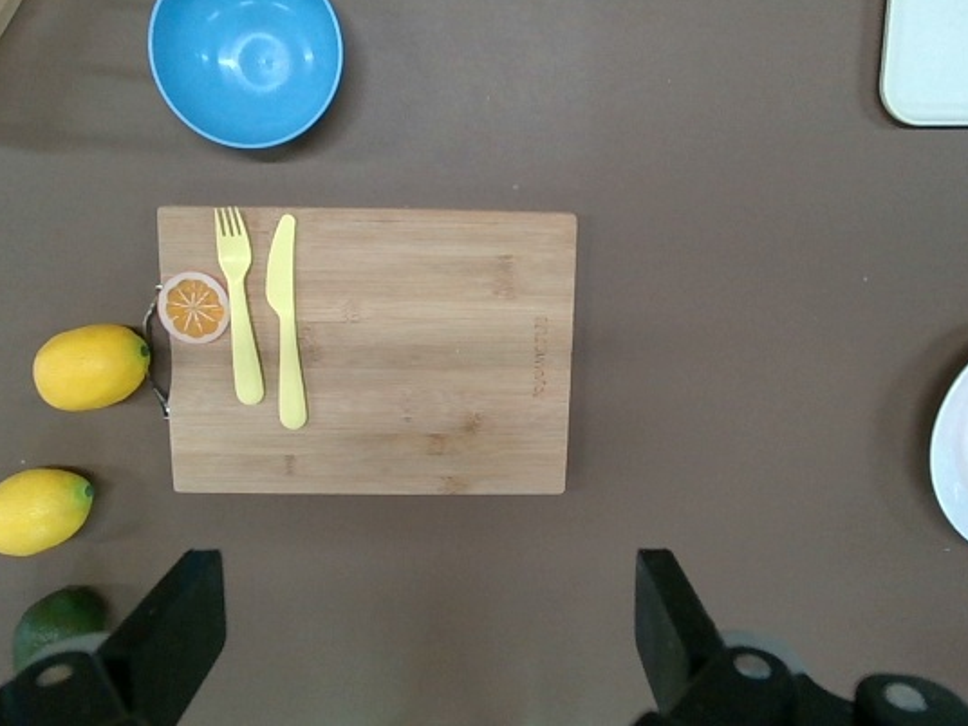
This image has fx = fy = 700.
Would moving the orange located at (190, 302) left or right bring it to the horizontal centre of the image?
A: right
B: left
A
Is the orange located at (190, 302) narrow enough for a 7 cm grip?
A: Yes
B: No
A
